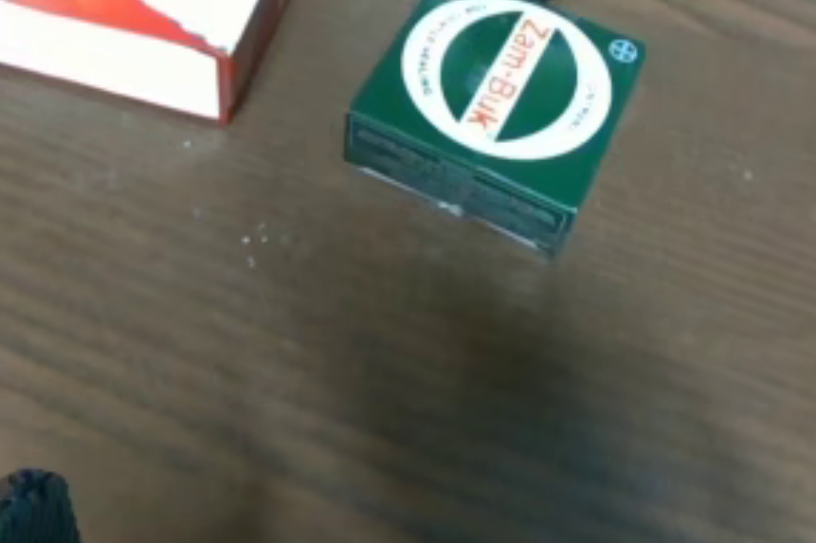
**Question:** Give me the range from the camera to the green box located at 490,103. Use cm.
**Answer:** 23.7 cm

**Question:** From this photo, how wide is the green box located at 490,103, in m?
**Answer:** 0.062 m

